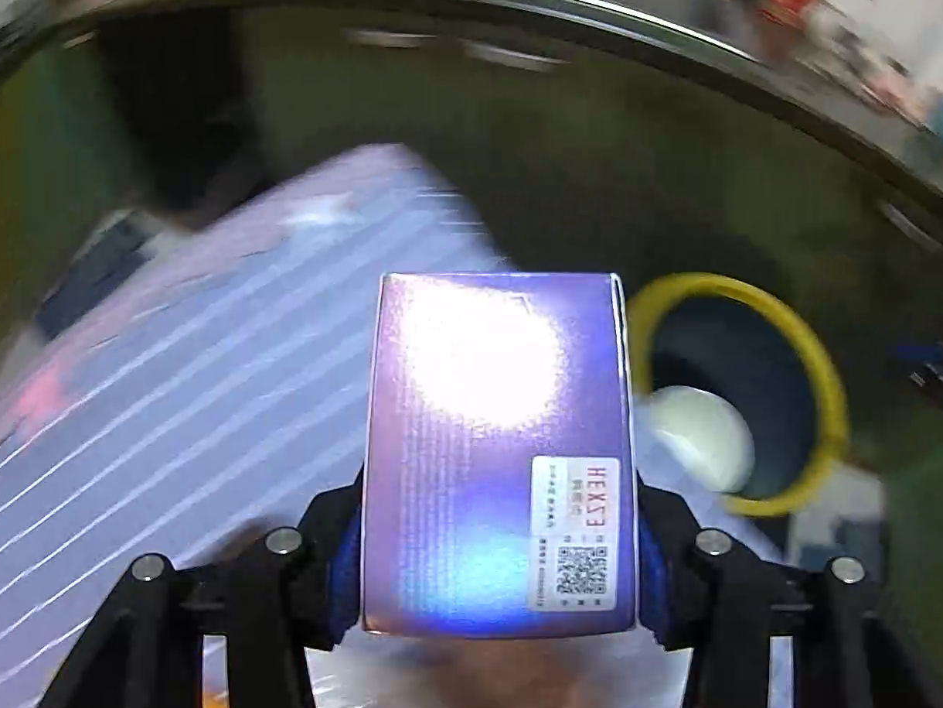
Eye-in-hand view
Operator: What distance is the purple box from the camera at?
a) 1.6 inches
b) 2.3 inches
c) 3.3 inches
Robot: c
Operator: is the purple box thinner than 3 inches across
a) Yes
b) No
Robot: a
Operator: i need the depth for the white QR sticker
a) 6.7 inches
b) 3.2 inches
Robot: b
